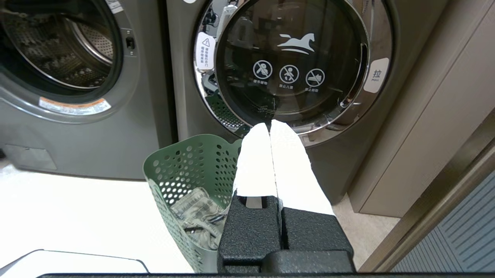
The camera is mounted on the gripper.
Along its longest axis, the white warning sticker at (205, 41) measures 3.7 in.
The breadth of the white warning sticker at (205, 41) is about 2.0 in.
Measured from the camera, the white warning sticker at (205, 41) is 26.3 in away.
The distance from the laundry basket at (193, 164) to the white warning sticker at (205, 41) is 16.9 in.
